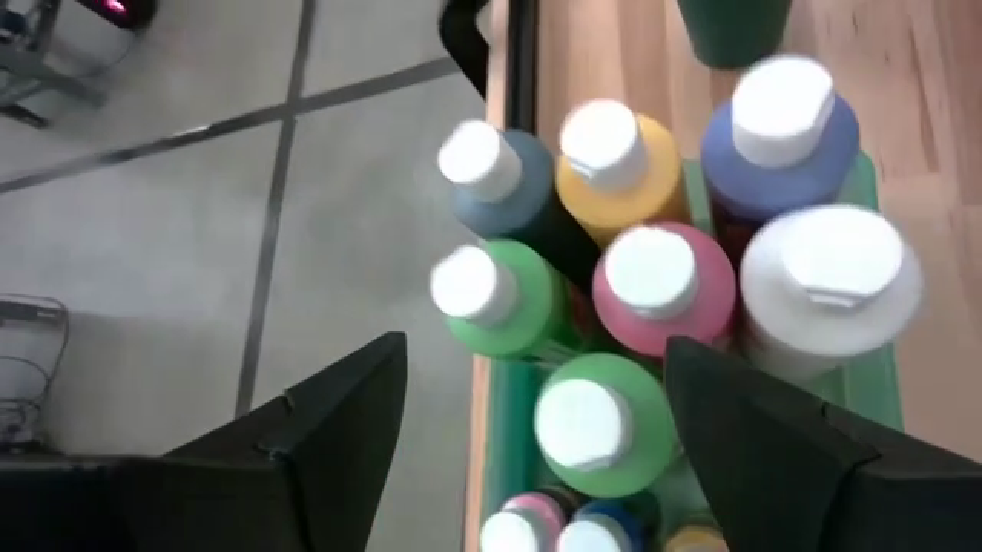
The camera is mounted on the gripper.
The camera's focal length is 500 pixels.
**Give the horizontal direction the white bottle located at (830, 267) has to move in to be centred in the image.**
left

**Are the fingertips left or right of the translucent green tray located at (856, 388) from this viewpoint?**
left

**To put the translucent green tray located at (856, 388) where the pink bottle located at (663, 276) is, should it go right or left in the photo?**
left

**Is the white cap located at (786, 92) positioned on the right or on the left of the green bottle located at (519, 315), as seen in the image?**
right

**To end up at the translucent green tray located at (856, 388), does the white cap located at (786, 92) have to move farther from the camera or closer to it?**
farther

